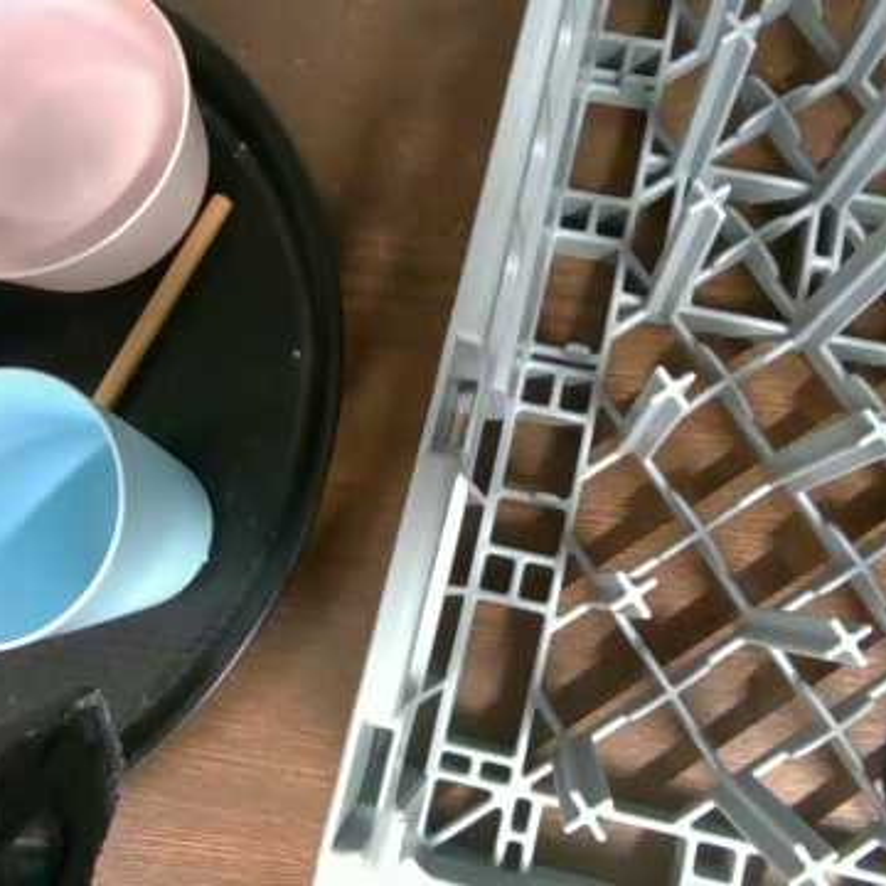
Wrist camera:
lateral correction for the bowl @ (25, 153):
Left.
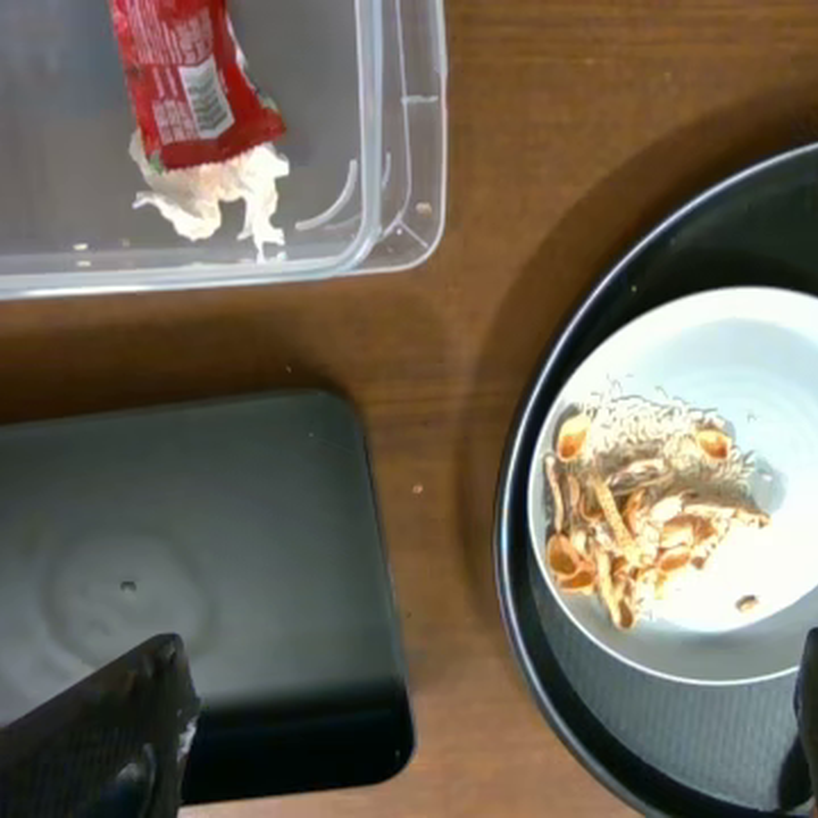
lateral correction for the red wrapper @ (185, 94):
Left.
